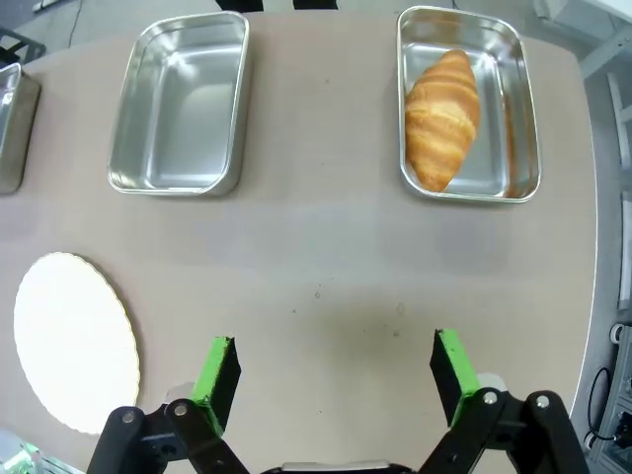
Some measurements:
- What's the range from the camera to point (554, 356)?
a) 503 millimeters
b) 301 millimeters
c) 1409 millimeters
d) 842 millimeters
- b)
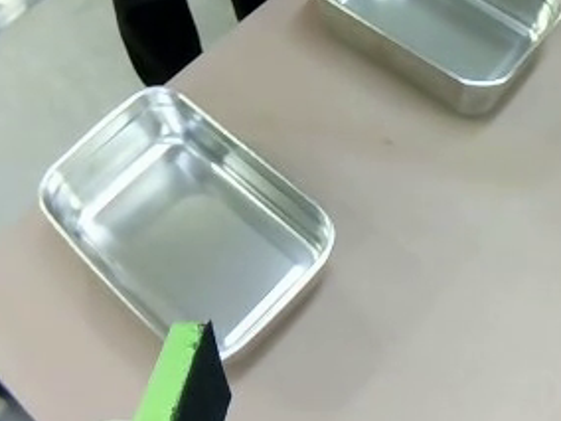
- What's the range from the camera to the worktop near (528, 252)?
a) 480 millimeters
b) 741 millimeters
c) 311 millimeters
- a)
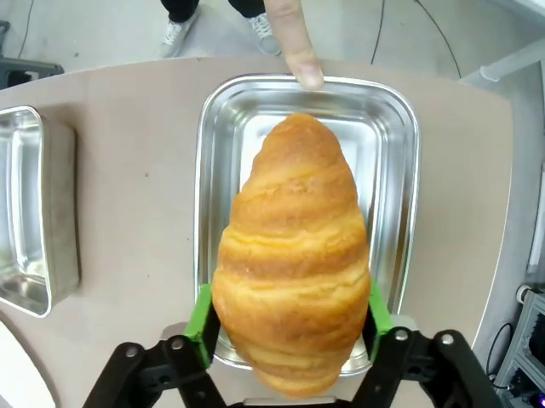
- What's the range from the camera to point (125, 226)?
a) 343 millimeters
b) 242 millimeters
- b)
